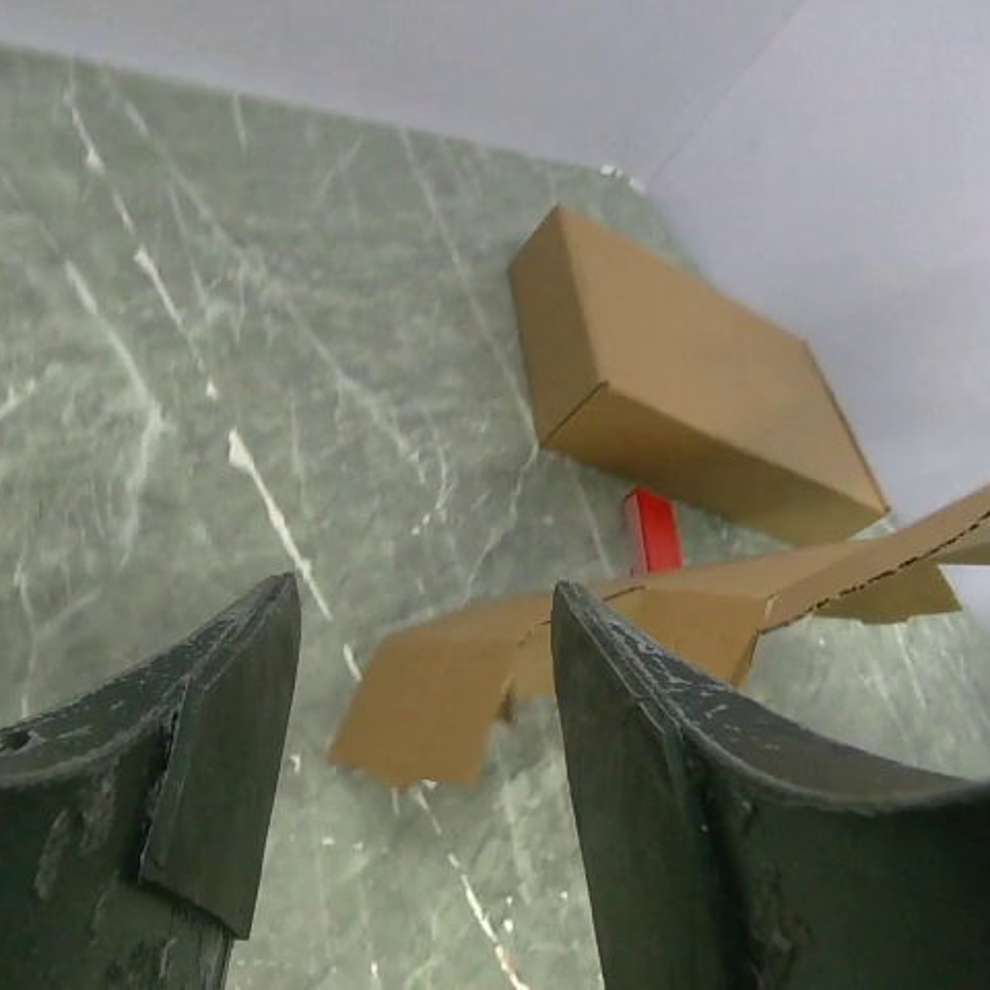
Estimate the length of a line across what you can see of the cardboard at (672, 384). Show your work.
Physical span ≈ 28.8 cm
Opposite edges: (515, 308), (878, 483)
Apparent span = √((878 − 515)² + (483 − 308)²) = 403 px
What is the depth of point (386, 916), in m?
0.281
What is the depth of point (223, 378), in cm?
38.7
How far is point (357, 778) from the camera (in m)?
0.305
